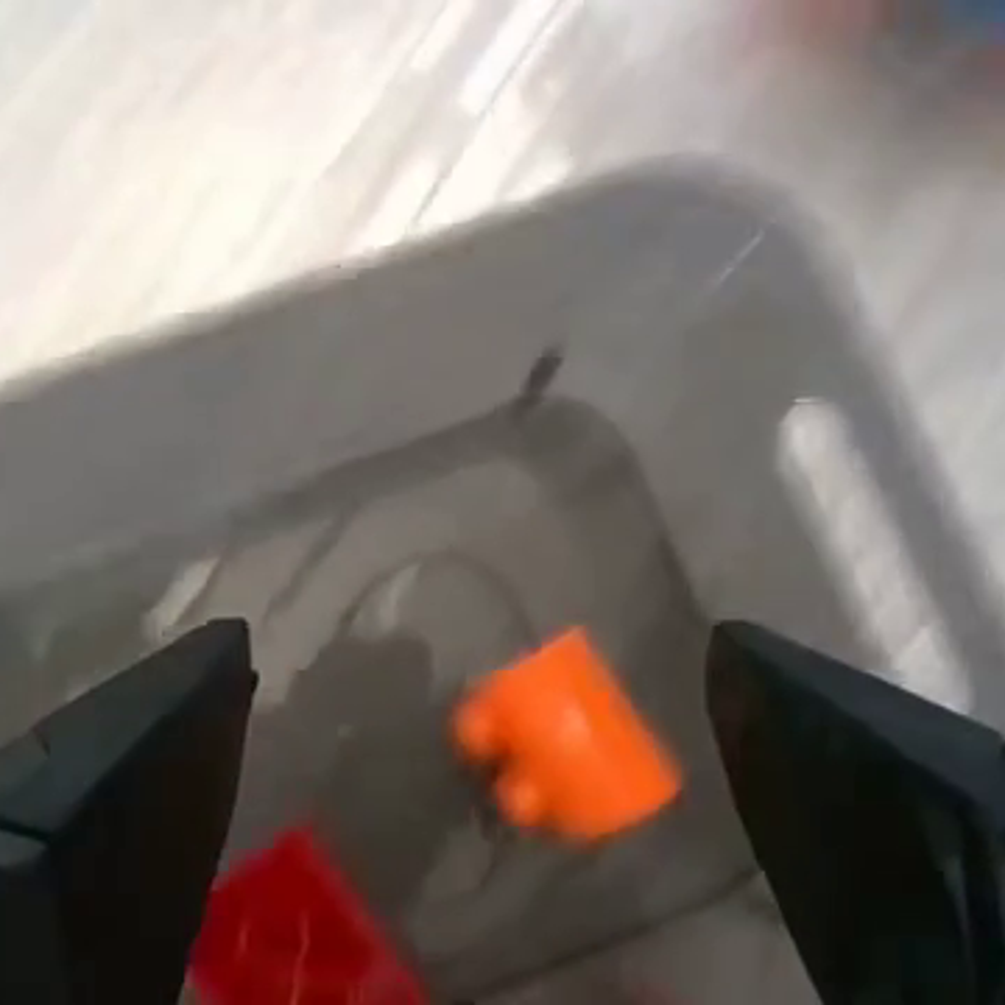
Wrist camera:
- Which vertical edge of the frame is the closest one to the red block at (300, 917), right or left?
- Left
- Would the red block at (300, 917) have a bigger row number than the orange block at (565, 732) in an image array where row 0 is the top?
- Yes
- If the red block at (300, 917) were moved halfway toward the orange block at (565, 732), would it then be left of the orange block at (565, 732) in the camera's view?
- Yes
